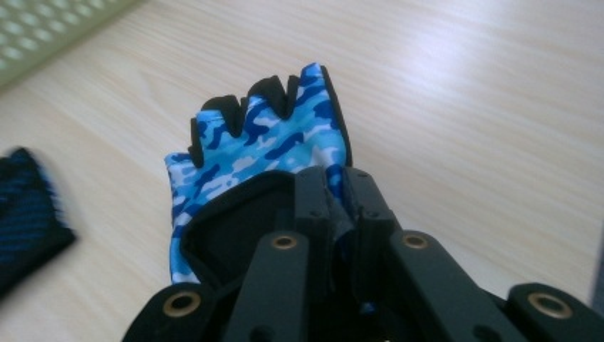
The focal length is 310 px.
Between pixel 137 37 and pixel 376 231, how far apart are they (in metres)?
0.335

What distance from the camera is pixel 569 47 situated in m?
0.271

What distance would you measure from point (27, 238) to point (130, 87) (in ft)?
0.475

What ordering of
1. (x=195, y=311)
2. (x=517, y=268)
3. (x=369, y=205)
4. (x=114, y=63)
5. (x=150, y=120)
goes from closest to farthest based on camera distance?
(x=195, y=311) < (x=369, y=205) < (x=517, y=268) < (x=150, y=120) < (x=114, y=63)

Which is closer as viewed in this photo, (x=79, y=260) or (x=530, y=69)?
(x=79, y=260)

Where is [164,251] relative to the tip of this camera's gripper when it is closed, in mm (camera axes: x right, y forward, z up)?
(-94, 81, -42)

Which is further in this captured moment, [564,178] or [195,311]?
[564,178]

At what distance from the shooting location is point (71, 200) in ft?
0.711

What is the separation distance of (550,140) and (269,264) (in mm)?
249

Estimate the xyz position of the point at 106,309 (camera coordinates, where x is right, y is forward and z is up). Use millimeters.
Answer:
(-112, 177, -80)

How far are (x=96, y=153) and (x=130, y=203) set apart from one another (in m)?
0.060

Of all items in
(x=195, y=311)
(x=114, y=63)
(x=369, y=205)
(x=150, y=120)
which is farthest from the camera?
(x=114, y=63)

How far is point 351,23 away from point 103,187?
263 millimetres

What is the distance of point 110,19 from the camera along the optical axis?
1.073ft

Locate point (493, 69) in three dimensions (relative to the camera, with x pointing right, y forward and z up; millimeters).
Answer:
(165, 263, 88)

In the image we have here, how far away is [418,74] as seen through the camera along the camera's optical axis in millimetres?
263

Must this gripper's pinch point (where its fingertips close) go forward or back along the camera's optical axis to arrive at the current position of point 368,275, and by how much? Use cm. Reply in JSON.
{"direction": "back", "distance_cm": 3.3}

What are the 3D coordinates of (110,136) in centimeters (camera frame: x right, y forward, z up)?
(-15.2, 24.6, 2.9)

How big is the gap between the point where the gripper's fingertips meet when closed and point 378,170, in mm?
114

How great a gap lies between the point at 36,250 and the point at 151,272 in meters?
0.071

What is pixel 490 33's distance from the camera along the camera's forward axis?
287 millimetres

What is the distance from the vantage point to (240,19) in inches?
12.57

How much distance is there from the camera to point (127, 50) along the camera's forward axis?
0.302 metres

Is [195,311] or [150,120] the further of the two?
[150,120]

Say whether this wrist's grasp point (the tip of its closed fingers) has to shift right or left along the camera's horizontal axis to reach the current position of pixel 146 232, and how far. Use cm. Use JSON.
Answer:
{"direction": "left", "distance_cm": 11.0}

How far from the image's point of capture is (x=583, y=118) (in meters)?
0.231

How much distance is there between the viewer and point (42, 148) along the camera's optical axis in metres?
0.243
